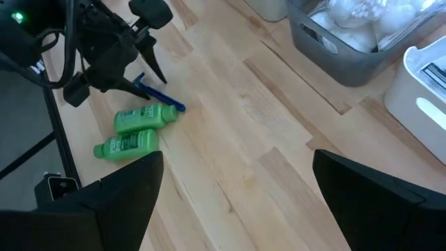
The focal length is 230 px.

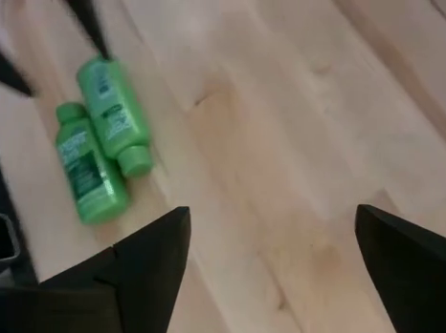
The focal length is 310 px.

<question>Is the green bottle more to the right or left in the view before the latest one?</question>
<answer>left</answer>
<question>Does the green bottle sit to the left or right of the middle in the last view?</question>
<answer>left</answer>
